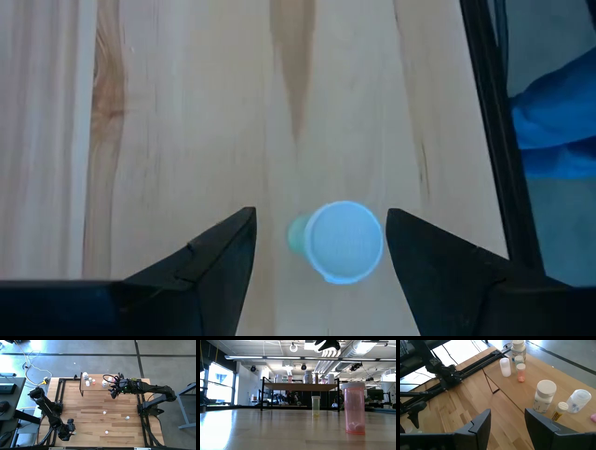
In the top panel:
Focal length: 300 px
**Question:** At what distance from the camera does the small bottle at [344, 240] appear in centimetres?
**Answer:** The depth is 9.5 cm.

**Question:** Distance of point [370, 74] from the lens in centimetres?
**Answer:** Its depth is about 18.3 cm.

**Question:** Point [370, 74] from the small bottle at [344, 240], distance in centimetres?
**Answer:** Around 12.3 cm.

